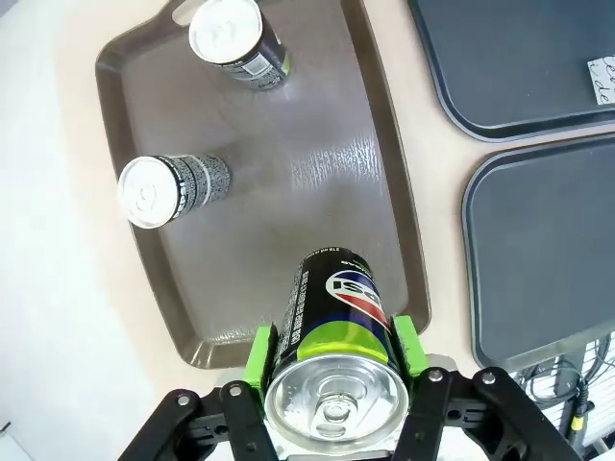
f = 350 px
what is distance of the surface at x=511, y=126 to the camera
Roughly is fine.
0.30 m
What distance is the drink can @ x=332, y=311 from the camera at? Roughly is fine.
0.12 m
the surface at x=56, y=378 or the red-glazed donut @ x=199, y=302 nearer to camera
not visible
